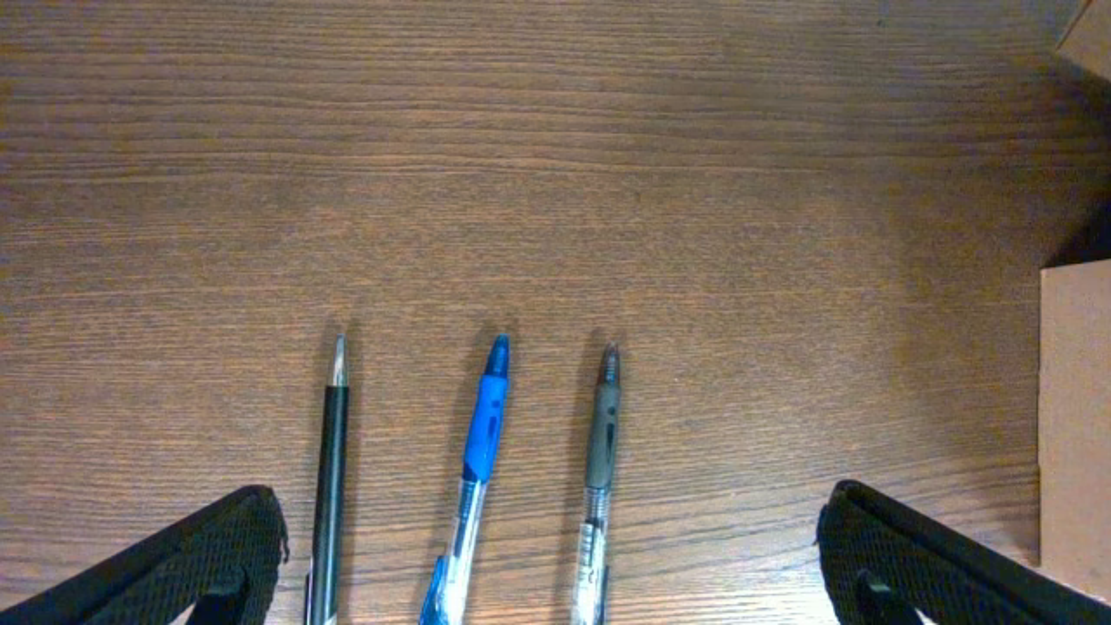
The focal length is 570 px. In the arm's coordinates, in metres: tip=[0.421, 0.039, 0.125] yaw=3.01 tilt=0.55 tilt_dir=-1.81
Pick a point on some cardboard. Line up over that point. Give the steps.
Cardboard: at (1073, 398)
Where the gripper would land: (532, 426)
Offset right in the image: about 0.227 m
Offset up in the image: about 0.012 m
Image right, in the arm's axes = (cos(yaw), sin(yaw)) = (cos(3.01), sin(3.01)) = (-0.991, 0.131)
Image up, in the arm's axes = (-sin(yaw), cos(yaw)) = (-0.131, -0.991)
Move = offset right * image right + offset up * image up = 0.227 * (-0.991, 0.131) + 0.012 * (-0.131, -0.991) = (-0.227, 0.018) m
New position = tip + move = (0.421, 0.039) + (-0.227, 0.018) = (0.194, 0.057) m
Distance to move = sqrt((-0.227)^2 + 0.018^2) = 0.228 m
Lined up to begin with (within 0.02 m)? 0.228 >= 0.02, so no
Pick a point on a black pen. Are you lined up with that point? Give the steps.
Black pen: at (322, 582)
Where the gripper would land: (532, 426)
Offset right in the image: about -0.079 m
Offset up in the image: about -0.058 m
Image right, in the arm's axes = (cos(yaw), sin(yaw)) = (cos(3.01), sin(3.01)) = (-0.991, 0.131)
Image up, in the arm's axes = (-sin(yaw), cos(yaw)) = (-0.131, -0.991)
Move = offset right * image right + offset up * image up = -0.079 * (-0.991, 0.131) + (-0.058) * (-0.131, -0.991) = (0.086, 0.047) m
New position = tip + move = (0.421, 0.039) + (0.086, 0.047) = (0.507, 0.086) m
Distance to move = sqrt(0.086^2 + 0.047^2) = 0.098 m
Lined up (within 0.02 m)? 0.098 >= 0.02, so no
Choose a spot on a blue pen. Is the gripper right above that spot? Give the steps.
Blue pen: at (445, 599)
Where the gripper would land: (532, 426)
Offset right in the image: about -0.033 m
Offset up in the image: about -0.066 m
Image right, in the arm's axes = (cos(yaw), sin(yaw)) = (cos(3.01), sin(3.01)) = (-0.991, 0.131)
Image up, in the arm's axes = (-sin(yaw), cos(yaw)) = (-0.131, -0.991)
Move = offset right * image right + offset up * image up = -0.033 * (-0.991, 0.131) + (-0.066) * (-0.131, -0.991) = (0.041, 0.061) m
New position = tip + move = (0.421, 0.039) + (0.041, 0.061) = (0.462, 0.100) m
Distance to move = sqrt(0.041^2 + 0.061^2) = 0.073 m
Lined up (within 0.02 m)? 0.073 >= 0.02, so no
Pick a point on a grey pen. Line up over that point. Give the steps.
Grey pen: at (592, 578)
Where the gripper would land: (532, 426)
Offset right in the image: about 0.024 m
Offset up in the image: about -0.059 m
Image right, in the arm's axes = (cos(yaw), sin(yaw)) = (cos(3.01), sin(3.01)) = (-0.991, 0.131)
Image up, in the arm's axes = (-sin(yaw), cos(yaw)) = (-0.131, -0.991)
Move = offset right * image right + offset up * image up = 0.024 * (-0.991, 0.131) + (-0.059) * (-0.131, -0.991) = (-0.016, 0.062) m
New position = tip + move = (0.421, 0.039) + (-0.016, 0.062) = (0.405, 0.101) m
Distance to move = sqrt((-0.016)^2 + 0.062^2) = 0.064 m
Lined up to begin with (within 0.02 m)? 0.064 >= 0.02, so no
